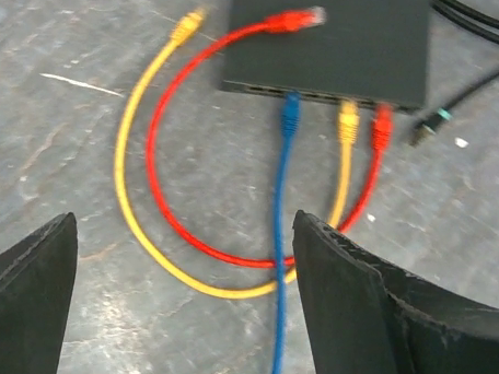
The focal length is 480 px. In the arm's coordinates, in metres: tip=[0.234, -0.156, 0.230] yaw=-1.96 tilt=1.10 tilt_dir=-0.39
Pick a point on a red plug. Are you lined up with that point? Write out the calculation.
Red plug: pixel (282, 23)
Going straight down, the gripper lands at: (191, 250)
Offset right in the picture ≈ 0.070 m
Offset up in the picture ≈ 0.166 m
Picture right, in the arm's axes = (cos(yaw), sin(yaw)) = (cos(-1.96), sin(-1.96)) = (-0.379, -0.925)
Picture up, in the arm's axes = (-sin(yaw), cos(yaw)) = (0.925, -0.379)
Move = offset right × picture right + offset up × picture up = 0.070 × (-0.379, -0.925) + 0.166 × (0.925, -0.379) = (0.127, -0.128) m
New position = tip + move = (0.234, -0.156) + (0.127, -0.128) = (0.361, -0.284) m
Length of the move = √(0.127² + (-0.128)²) = 0.180 m
Lined up (within 0.02 m)? 0.180 ≥ 0.02, so no
